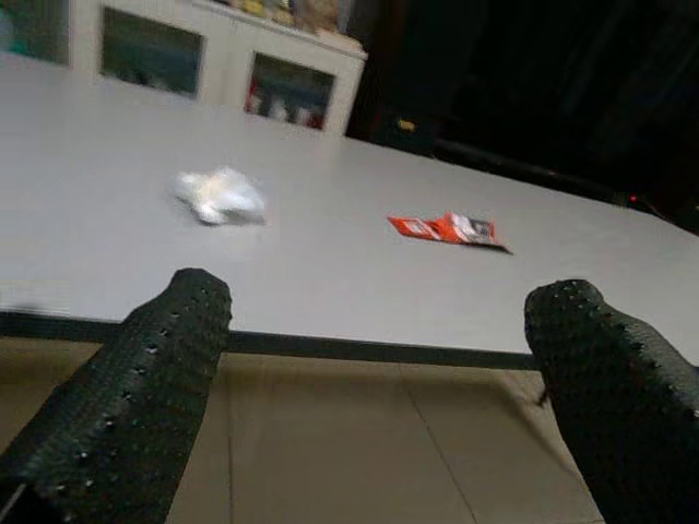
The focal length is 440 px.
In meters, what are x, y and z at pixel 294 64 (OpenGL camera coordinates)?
(-0.148, 0.518, -1.173)

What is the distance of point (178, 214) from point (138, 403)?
32.6 cm

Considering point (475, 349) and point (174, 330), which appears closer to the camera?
point (174, 330)

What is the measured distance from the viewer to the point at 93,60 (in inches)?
39.48

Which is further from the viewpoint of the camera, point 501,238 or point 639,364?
point 501,238

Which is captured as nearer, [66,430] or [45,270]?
[66,430]

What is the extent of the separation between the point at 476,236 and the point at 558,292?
462 mm

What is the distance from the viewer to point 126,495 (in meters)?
0.060

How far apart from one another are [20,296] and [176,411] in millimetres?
210

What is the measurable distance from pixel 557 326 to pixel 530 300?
13 millimetres

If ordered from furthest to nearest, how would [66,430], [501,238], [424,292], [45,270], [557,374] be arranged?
[501,238], [424,292], [45,270], [557,374], [66,430]

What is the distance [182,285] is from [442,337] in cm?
24.8

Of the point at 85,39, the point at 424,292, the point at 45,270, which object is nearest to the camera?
the point at 45,270

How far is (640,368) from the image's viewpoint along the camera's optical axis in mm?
68

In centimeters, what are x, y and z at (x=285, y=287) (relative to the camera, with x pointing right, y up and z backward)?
(-4.5, -2.1, -31.0)

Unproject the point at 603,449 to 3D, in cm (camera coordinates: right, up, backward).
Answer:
(4.3, -3.3, -7.4)

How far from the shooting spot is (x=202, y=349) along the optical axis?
85 millimetres

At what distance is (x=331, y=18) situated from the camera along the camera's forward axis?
1356mm

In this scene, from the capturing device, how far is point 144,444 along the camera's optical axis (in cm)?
6.3

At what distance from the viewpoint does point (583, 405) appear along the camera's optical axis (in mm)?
80

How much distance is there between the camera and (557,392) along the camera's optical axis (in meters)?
0.088

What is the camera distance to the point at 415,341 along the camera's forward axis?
0.971ft

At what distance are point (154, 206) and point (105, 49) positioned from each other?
91.5cm
